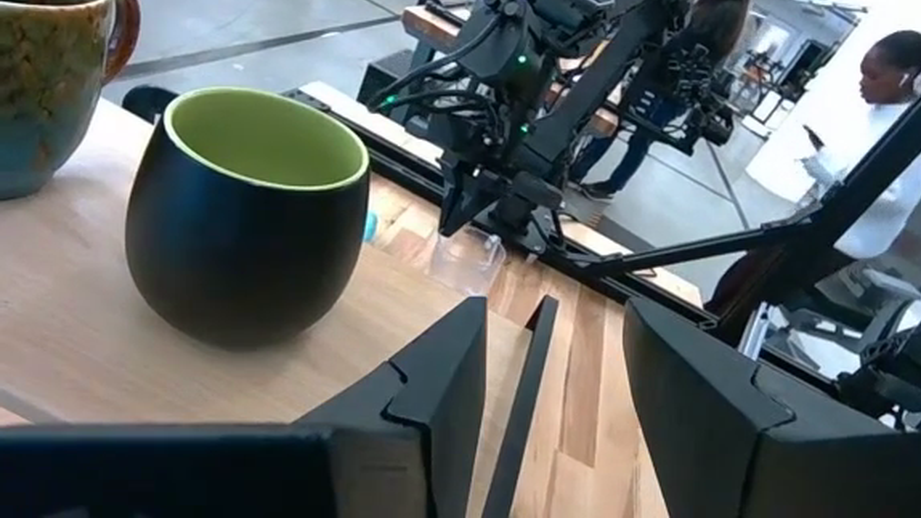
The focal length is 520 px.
(1) What's the depth of the green mug seen at (249, 215) in this frame?
Solution: 20.9 cm
(2) From the wrist camera, does the green mug seen at (249, 215) show up left or right of the gripper?
Solution: left
